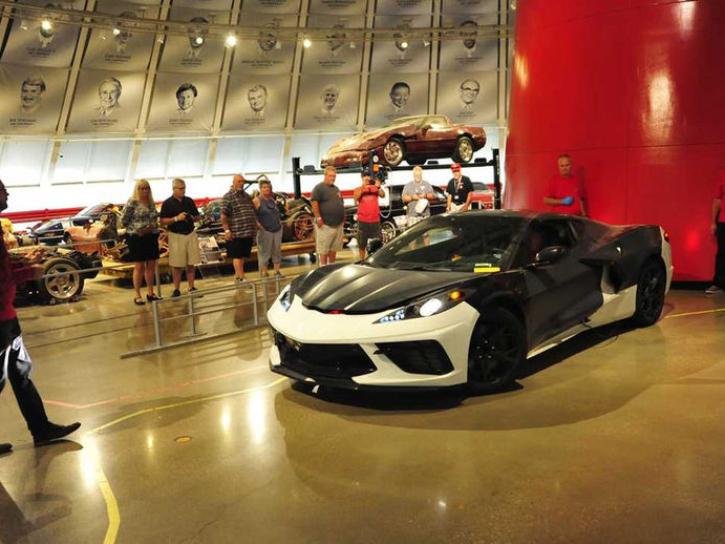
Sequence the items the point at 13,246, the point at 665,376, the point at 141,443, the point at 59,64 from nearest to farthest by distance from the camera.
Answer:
the point at 141,443 → the point at 665,376 → the point at 13,246 → the point at 59,64

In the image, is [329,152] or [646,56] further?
[329,152]

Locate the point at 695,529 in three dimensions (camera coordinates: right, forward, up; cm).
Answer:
(145, 309, -112)

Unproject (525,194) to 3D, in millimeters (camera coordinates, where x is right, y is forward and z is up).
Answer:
(2266, 9917, 1074)

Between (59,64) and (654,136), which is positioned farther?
(59,64)

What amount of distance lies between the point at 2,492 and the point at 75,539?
0.85m

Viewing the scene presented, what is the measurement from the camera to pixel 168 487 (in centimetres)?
376

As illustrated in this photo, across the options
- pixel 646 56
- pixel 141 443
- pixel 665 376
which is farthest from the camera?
pixel 646 56

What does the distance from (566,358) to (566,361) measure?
0.10 metres

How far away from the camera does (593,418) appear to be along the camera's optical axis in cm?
449

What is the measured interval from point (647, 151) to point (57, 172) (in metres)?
18.9

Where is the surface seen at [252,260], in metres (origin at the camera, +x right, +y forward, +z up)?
(-2.07, 13.38, 0.21)

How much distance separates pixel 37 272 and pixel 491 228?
332cm

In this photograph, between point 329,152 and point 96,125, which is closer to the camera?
point 329,152

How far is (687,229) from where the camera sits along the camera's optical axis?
8.57 metres

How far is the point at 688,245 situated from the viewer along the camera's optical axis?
28.2ft

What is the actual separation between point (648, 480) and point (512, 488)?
701 millimetres

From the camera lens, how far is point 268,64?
24460mm

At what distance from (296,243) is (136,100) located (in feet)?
39.7

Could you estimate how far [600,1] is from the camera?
8697 mm

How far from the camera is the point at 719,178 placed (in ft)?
27.1

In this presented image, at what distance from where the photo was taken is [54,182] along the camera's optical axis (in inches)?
877

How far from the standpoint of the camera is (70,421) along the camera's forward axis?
4.99m
